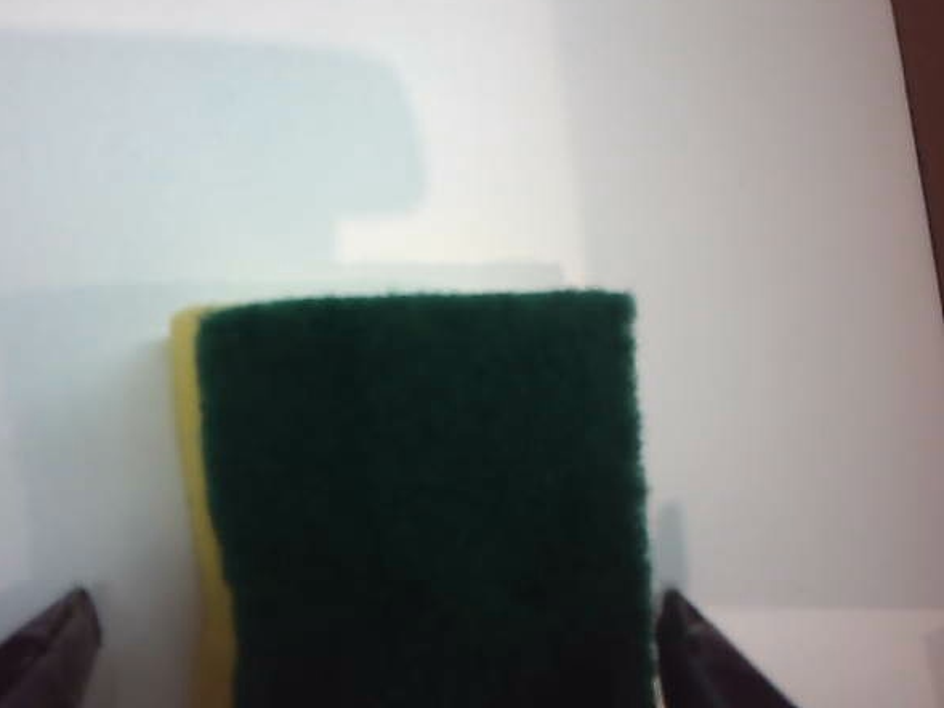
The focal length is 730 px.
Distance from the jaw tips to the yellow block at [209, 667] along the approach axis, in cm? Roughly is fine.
Roughly 1 cm ahead of the tips.
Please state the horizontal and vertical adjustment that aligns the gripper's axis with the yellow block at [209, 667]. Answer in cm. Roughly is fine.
The gripper should go 3 cm left and 2 cm down.
